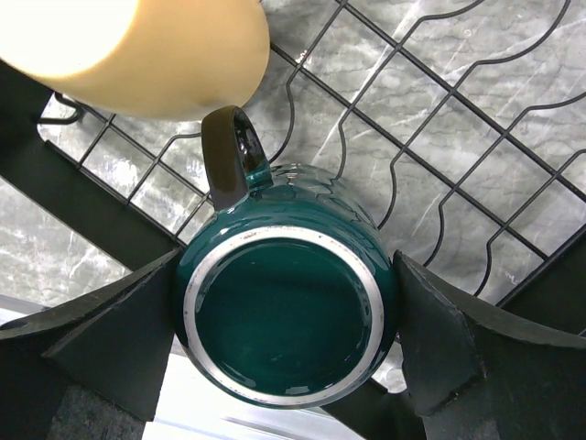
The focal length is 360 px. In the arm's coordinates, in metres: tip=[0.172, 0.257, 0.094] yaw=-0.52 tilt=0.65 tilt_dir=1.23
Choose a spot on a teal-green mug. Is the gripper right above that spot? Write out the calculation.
Teal-green mug: pixel (286, 298)
Going straight down, the gripper lands at: (287, 262)
Error right in the image ~ 0.007 m
Error up in the image ~ 0.003 m
Image right, in the arm's axes = (cos(yaw), sin(yaw)) = (cos(-0.52), sin(-0.52)) = (0.868, -0.497)
Image up, in the arm's axes = (-sin(yaw), cos(yaw)) = (0.497, 0.868)
Move = error right * image right + error up * image up = 0.007 * (0.868, -0.497) + 0.003 * (0.497, 0.868) = (0.008, -0.001) m
Goal = tip + move = (0.172, 0.257) + (0.008, -0.001) = (0.180, 0.256) m
Distance to move = sqrt(0.008**2 + (-0.001)**2) = 0.008 m
Lined up (within 0.02 m)? 0.008 < 0.02, so yes
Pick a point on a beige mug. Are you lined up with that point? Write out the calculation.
Beige mug: pixel (174, 60)
Going straight down, the gripper lands at: (287, 262)
Error right in the image ~ -0.032 m
Error up in the image ~ 0.075 m
Image right, in the arm's axes = (cos(yaw), sin(yaw)) = (cos(-0.52), sin(-0.52)) = (0.868, -0.497)
Image up, in the arm's axes = (-sin(yaw), cos(yaw)) = (0.497, 0.868)
Move = error right * image right + error up * image up = -0.032 * (0.868, -0.497) + 0.075 * (0.497, 0.868) = (0.009, 0.081) m
Goal = tip + move = (0.172, 0.257) + (0.009, 0.081) = (0.181, 0.338) m
Distance to move = sqrt(0.009**2 + 0.081**2) = 0.081 m
Lined up (within 0.02 m)? 0.081 >= 0.02, so no
